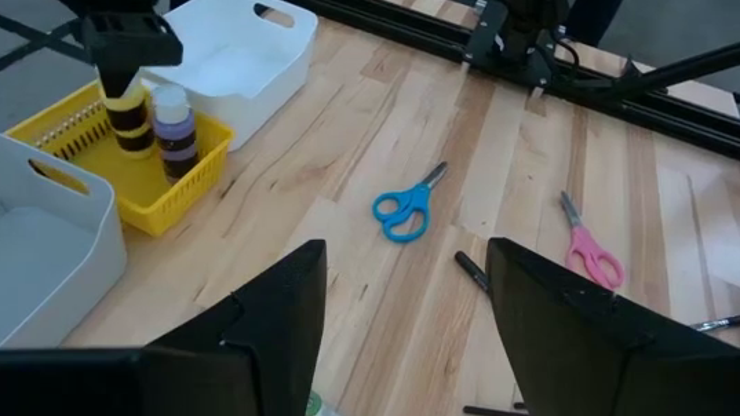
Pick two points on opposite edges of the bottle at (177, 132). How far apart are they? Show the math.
Real size ≈ 3.0 cm
Edge pixels: (156, 136), (194, 129)
Size in pixels = √((194 - 156)² + (136 - 129)²) = 39 px
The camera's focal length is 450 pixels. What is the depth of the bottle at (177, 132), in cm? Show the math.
Depth = focal length · real size / size in pixels = 450 · 3.0 / 39 = 34.6 cm
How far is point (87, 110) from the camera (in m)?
0.417
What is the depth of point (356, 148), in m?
0.500
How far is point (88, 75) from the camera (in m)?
1.796
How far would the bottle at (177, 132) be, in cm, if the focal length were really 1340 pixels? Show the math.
Depth = focal length · real size / size in pixels = 1340 · 3.0 / 39 = 103.1 cm
